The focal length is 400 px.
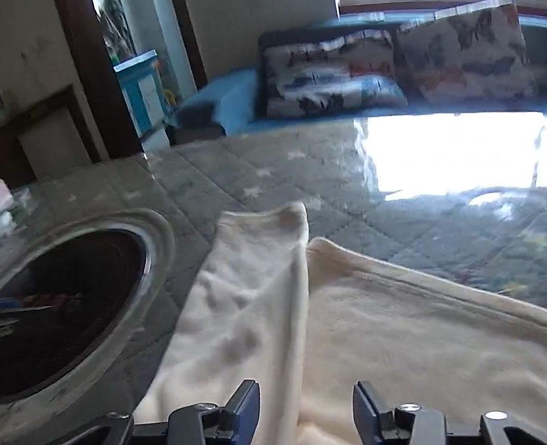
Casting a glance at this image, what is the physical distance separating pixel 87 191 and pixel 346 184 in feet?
1.272

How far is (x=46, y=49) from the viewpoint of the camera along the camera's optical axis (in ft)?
6.858

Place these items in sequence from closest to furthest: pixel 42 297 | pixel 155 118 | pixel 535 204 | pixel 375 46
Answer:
pixel 535 204, pixel 42 297, pixel 375 46, pixel 155 118

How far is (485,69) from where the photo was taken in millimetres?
1487

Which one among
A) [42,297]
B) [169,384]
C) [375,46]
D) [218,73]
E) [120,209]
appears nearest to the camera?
[169,384]

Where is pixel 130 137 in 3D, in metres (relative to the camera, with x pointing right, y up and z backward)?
(-0.985, 0.617, -2.565)

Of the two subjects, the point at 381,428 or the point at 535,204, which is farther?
the point at 535,204

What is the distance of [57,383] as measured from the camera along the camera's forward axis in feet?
0.752

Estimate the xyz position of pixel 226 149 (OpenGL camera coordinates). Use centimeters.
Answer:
(-6.2, 9.8, -51.5)

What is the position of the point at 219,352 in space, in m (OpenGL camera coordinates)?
(-0.031, -0.073, -0.214)

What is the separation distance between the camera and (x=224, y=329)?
0.758 feet

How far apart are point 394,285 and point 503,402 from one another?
10.0 cm

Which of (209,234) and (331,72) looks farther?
(331,72)

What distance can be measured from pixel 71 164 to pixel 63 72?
64.2 centimetres

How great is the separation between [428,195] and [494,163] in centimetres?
9.8

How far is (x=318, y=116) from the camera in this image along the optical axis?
1531 millimetres

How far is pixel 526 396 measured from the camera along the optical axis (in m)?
0.145

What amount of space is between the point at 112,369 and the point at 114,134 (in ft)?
8.307

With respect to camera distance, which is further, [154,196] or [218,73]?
[218,73]

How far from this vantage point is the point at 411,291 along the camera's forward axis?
0.221 meters

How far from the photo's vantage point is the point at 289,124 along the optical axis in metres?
1.514

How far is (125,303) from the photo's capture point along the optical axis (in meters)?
0.288

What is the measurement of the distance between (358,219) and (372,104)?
4.402 feet
